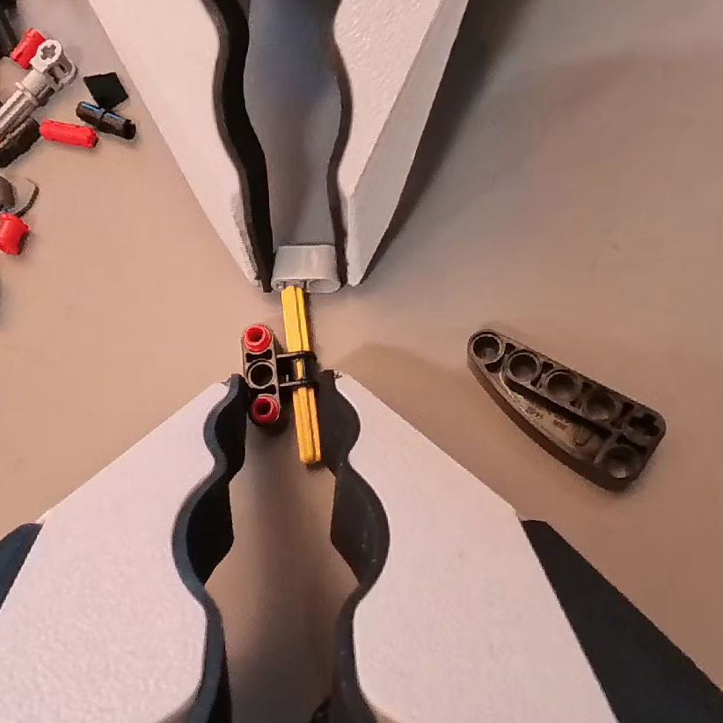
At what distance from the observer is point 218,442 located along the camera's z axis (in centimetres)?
11.1

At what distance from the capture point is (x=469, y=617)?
0.259 ft

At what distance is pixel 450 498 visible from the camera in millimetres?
99

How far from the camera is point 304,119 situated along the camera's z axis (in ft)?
0.587

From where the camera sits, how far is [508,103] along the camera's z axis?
0.172 meters

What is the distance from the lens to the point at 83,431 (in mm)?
159

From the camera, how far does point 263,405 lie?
15.0 cm

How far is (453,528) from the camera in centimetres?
9.3

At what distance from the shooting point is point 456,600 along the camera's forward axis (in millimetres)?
81
